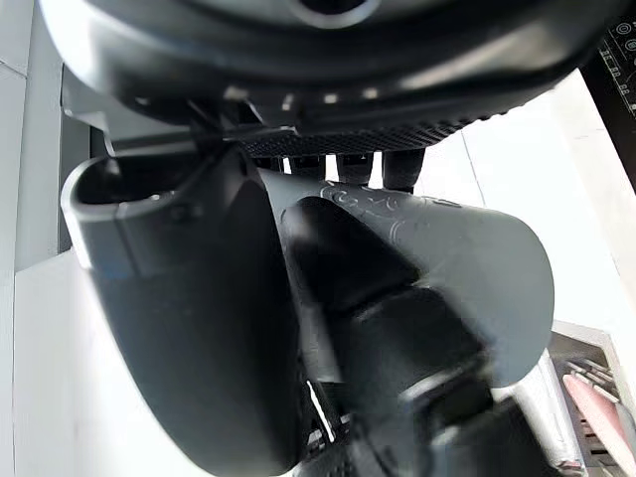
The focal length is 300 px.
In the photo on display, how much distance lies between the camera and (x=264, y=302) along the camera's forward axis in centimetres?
6.4

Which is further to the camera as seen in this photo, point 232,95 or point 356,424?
point 356,424

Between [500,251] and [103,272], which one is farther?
[500,251]

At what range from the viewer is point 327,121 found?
2.28 inches

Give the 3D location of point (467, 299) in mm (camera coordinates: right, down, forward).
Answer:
(44, 18, 93)

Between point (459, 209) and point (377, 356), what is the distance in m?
0.063

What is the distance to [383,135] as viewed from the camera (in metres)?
0.075

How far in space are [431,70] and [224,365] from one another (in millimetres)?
64

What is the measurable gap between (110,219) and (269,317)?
3.6 cm

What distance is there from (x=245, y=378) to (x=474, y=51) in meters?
0.072

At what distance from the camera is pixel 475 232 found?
0.098m

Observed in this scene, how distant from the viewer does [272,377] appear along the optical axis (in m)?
0.071

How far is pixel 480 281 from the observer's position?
0.095 meters

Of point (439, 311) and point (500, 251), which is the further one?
point (500, 251)

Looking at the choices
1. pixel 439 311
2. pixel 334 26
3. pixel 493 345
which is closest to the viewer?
pixel 334 26

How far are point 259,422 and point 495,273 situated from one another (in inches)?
3.19

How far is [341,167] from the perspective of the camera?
12.8cm

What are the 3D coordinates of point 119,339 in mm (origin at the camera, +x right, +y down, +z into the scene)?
(-36, 17, 53)

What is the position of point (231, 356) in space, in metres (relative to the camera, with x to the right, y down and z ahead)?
(-0.019, 0.023, 0.061)

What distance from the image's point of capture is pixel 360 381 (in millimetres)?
65

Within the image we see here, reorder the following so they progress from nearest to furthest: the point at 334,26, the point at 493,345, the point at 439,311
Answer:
the point at 334,26
the point at 439,311
the point at 493,345

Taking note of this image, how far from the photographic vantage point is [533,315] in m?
0.097
